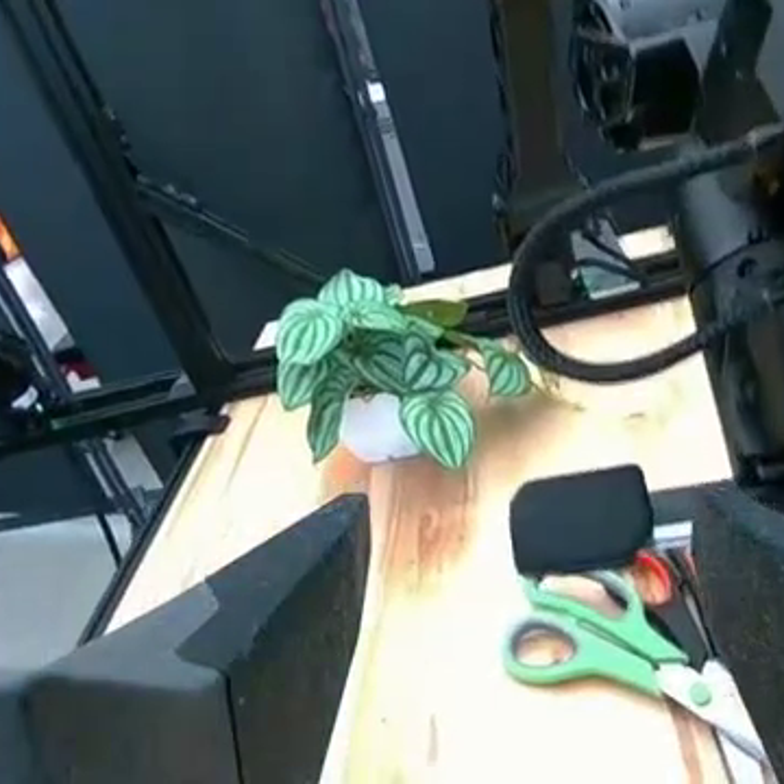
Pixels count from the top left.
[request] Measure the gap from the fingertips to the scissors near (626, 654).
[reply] roughly 281 millimetres
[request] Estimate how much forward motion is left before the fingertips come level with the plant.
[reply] roughly 404 millimetres
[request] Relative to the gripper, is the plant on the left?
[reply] yes
